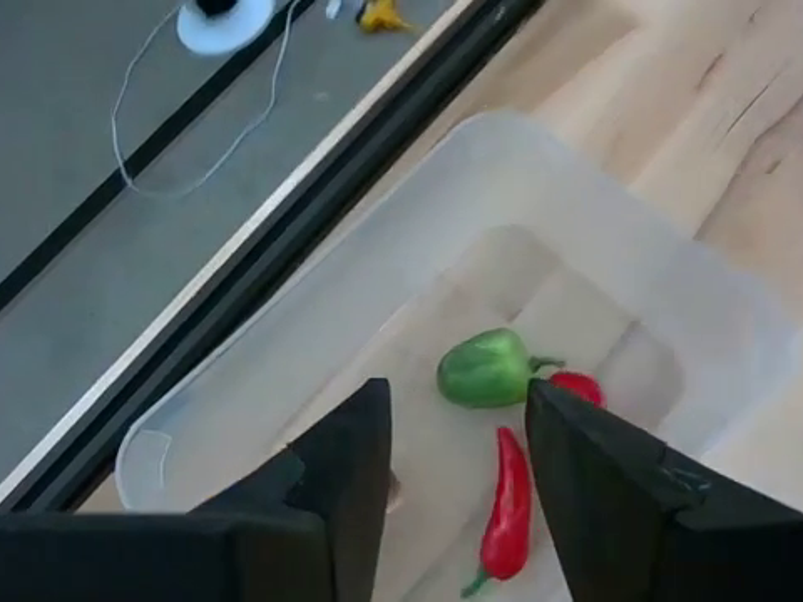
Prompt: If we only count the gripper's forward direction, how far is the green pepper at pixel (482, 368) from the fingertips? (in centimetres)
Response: 8.4 centimetres more.

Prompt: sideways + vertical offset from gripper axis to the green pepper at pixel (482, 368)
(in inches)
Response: Shift 0.6 inches right and 1.4 inches down.

